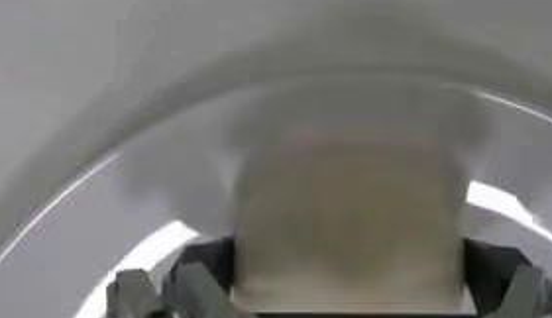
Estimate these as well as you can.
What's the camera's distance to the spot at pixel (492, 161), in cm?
22.8 cm

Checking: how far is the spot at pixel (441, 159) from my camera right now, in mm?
229 mm

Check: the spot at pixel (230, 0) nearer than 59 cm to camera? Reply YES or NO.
YES

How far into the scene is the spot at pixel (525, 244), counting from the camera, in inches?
9.3 in

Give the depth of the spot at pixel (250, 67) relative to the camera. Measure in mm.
247 mm

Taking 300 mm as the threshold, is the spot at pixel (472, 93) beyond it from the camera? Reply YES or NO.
NO

